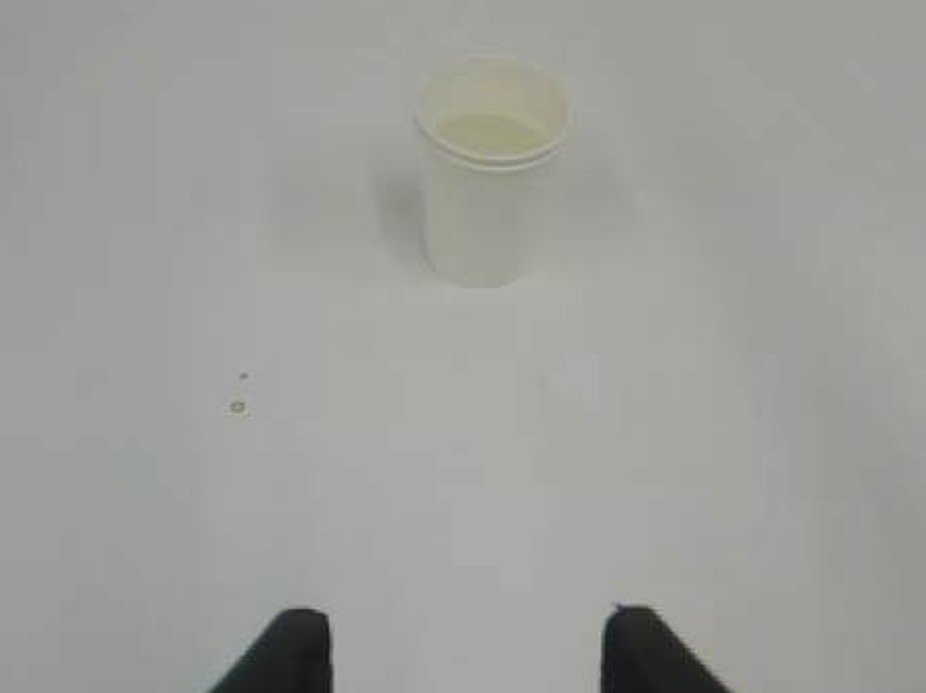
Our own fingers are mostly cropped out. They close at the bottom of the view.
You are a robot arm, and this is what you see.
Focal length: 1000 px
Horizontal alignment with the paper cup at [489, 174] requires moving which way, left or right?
Right

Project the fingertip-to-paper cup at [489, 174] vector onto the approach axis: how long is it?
337 mm

